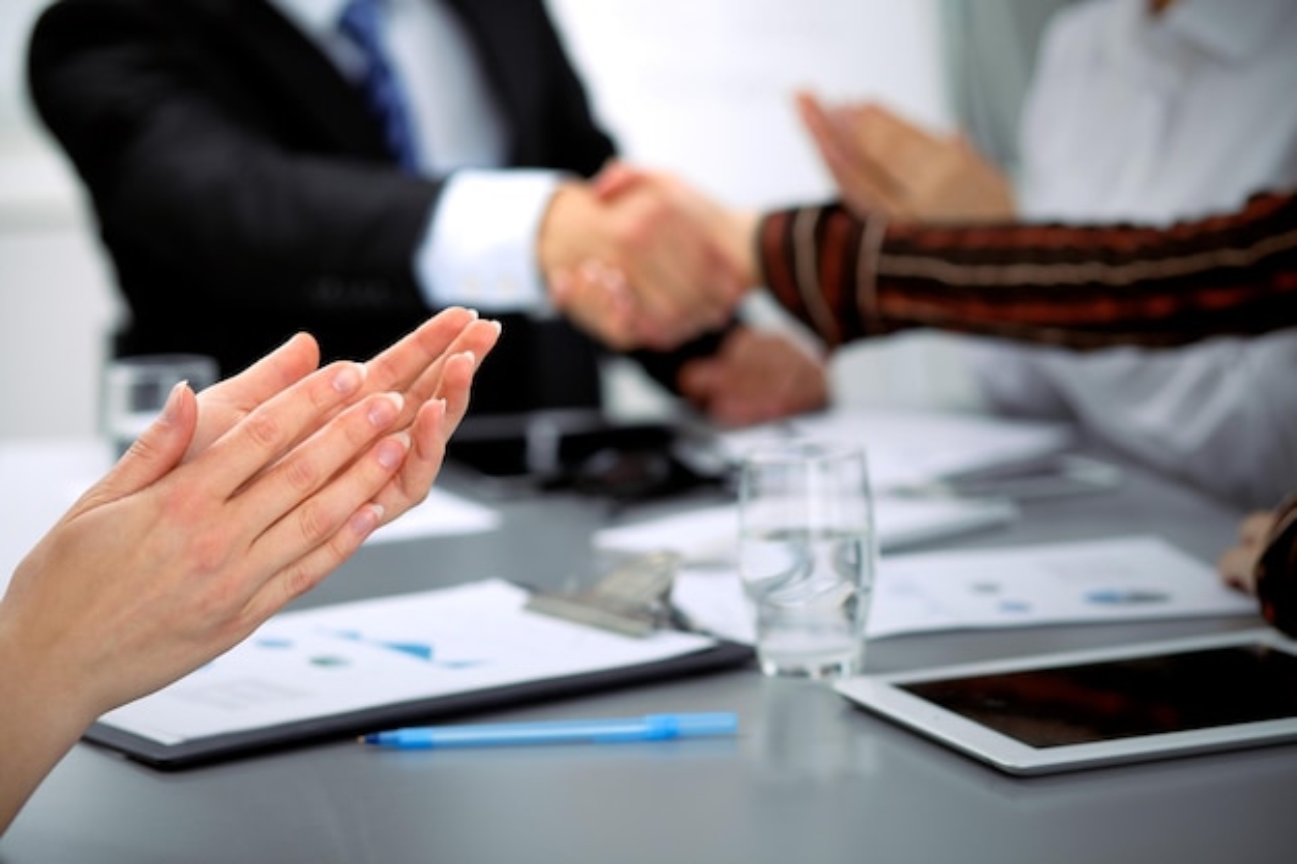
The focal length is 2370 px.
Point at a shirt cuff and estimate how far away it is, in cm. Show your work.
Location: (487, 243)
Opposite edges: (460, 305), (516, 170)
Apparent size = sqrt((516 - 460)**2 + (305 - 170)**2) = 146 px
Real size ~ 10.1 cm
Depth = focal length * real size / apparent size = 2370 * 10.1 / 146 = 164.0 cm
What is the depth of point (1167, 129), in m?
1.672
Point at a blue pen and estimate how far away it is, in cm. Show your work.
Location: (556, 730)
Opposite edges: (361, 738), (734, 726)
Apparent size = sqrt((734 - 361)**2 + (738 - 726)**2) = 373 px
Real size ~ 13.7 cm
Depth = focal length * real size / apparent size = 2370 * 13.7 / 373 = 87.0 cm
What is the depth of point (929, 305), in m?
1.329
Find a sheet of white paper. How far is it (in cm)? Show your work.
Location: (384, 659)
Opposite edges: (102, 722), (707, 639)
Apparent size = sqrt((707 - 102)**2 + (722 - 639)**2) = 611 px
Real size ~ 24.6 cm
Depth = focal length * real size / apparent size = 2370 * 24.6 / 611 = 95.4 cm
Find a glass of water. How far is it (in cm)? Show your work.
Location: (806, 556)
Opposite edges: (802, 440), (813, 676)
Apparent size = sqrt((813 - 802)**2 + (676 - 440)**2) = 236 px
Real size ~ 9.5 cm
Depth = focal length * real size / apparent size = 2370 * 9.5 / 236 = 95.4 cm
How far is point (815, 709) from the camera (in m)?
0.904
